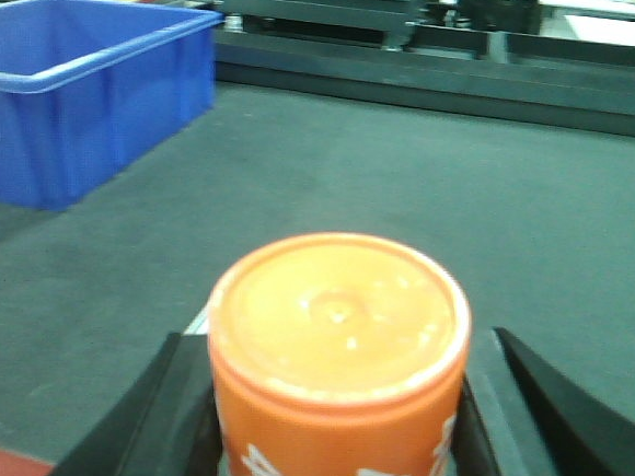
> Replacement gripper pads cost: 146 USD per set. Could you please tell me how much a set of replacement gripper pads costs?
146 USD per set
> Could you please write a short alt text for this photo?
A rounded orange object is seen close up above a dark surface, with a blue bin in the background.
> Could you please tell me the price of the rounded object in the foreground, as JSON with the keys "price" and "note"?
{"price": null, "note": "The price can't be told from the photo."}
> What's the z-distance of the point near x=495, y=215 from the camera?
about 0.736 m
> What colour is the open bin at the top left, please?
The bin is blue.
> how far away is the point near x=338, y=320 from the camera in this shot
about 0.091 m
